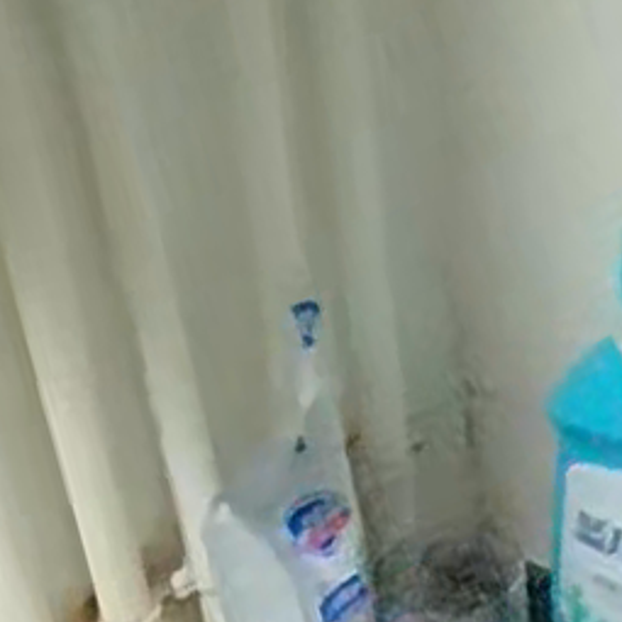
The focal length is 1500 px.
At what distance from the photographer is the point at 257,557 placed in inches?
27.10

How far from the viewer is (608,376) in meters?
0.69

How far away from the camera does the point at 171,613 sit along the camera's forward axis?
72.6 cm

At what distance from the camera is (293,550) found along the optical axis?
0.70 m

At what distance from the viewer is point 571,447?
73.1 cm

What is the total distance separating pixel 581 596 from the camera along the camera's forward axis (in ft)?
2.46

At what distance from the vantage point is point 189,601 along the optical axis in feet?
2.38

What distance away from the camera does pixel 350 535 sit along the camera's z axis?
2.415 feet

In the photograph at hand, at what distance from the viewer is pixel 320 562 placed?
2.313 feet
